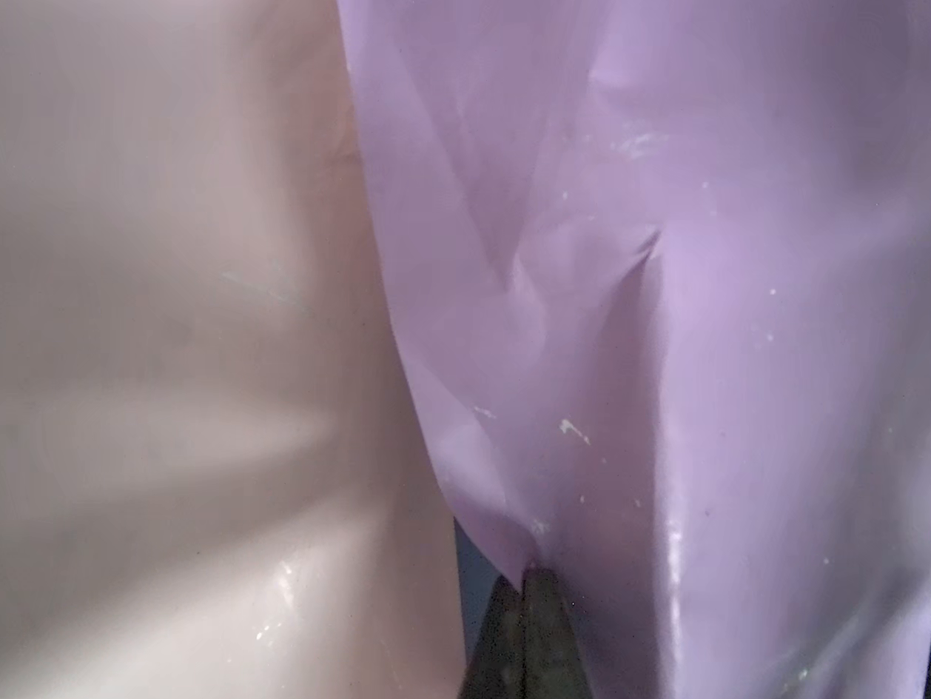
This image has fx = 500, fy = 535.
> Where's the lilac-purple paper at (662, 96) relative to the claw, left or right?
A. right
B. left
A. right
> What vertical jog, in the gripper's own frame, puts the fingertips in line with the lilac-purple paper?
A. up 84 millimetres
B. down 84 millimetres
A. up 84 millimetres
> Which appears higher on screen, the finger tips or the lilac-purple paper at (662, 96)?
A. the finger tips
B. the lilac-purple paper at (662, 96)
B. the lilac-purple paper at (662, 96)
